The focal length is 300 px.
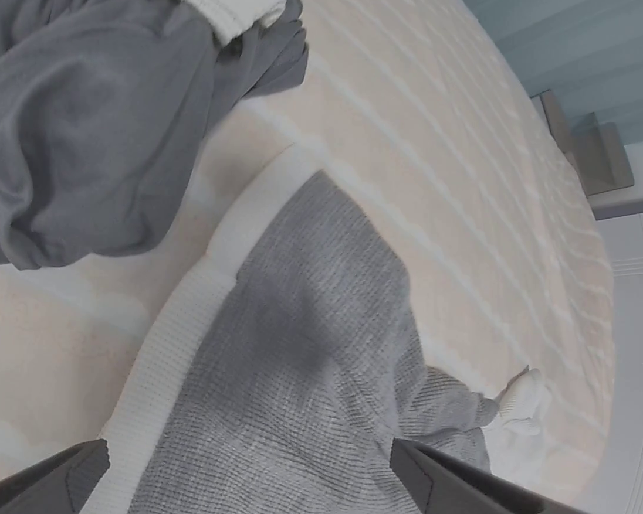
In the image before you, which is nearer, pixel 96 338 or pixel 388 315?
pixel 96 338

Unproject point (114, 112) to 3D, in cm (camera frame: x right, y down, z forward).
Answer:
(-7.1, -5.5, 8.9)

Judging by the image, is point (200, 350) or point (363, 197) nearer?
point (200, 350)

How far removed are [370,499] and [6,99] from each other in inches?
10.88

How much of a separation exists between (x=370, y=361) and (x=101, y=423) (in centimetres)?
13.9

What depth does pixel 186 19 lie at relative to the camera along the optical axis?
107 millimetres

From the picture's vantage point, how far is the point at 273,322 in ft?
0.47

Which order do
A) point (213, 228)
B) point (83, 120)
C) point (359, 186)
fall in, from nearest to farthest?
1. point (83, 120)
2. point (213, 228)
3. point (359, 186)

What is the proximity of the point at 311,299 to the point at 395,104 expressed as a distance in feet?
0.77

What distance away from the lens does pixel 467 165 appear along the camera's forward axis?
1.200 ft

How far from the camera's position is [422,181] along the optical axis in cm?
28.9

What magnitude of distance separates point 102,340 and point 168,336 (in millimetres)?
31

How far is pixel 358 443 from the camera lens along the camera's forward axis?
6.33 inches

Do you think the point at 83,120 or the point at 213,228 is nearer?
the point at 83,120

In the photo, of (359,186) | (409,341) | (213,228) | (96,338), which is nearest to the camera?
(96,338)

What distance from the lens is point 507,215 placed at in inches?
16.82

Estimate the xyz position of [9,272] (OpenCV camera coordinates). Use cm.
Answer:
(-13.2, 0.2, 8.8)

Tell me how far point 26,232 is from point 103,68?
0.07m

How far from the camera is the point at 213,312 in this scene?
12.9cm

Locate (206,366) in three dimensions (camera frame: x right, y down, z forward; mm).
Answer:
(-49, 48, 121)

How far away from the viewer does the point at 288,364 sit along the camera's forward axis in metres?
0.14

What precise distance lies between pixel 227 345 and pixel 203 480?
68 millimetres

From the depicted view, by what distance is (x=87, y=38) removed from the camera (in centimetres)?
7.5
